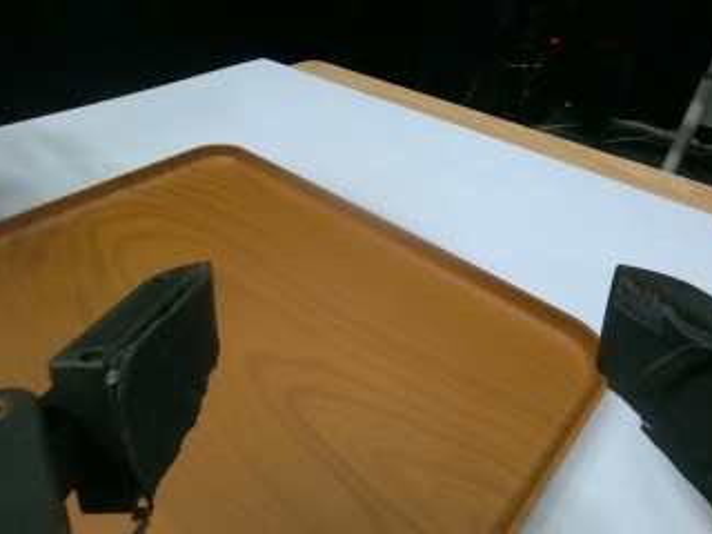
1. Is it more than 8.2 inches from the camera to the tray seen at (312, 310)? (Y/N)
Y
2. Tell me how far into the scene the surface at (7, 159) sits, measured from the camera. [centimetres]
45.0 centimetres
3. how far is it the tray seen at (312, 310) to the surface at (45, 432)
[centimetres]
24.0 centimetres
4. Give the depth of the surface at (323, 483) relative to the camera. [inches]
8.4 inches
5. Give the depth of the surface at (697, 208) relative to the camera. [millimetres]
440 millimetres
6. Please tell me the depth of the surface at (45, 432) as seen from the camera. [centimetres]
5.8 centimetres
